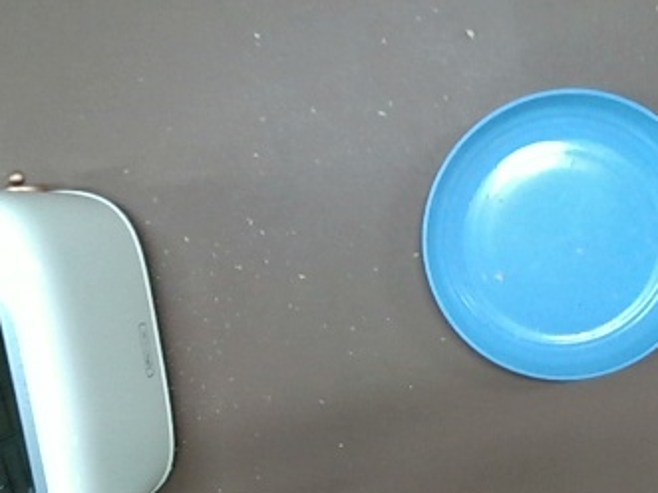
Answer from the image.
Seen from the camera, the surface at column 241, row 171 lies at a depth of 56.3 cm.
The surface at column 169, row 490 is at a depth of 57.7 cm.
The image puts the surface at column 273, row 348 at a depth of 56.6 cm.
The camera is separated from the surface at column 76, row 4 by 56.9 cm.
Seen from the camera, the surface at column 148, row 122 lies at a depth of 56.8 cm.
